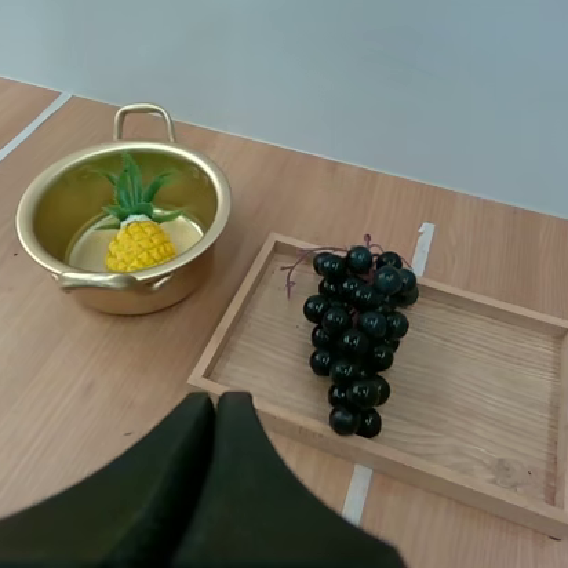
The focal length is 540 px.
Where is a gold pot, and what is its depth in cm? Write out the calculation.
Pixel: (58, 210)
Edges: (71, 154), (194, 287)
Size in pixels = √((194 − 71)² + (287 − 154)²) = 181 px
Actual size ≈ 16.0 cm
Distance = focal length × actual size / size in pixels = 540 × 16.0 / 181 = 47.7 cm
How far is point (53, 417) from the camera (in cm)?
38.1
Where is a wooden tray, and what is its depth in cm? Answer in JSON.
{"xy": [481, 412], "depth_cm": 38.2}
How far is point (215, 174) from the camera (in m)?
0.447
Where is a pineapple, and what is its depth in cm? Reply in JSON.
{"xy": [141, 244], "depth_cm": 41.6}
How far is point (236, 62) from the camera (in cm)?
53.5
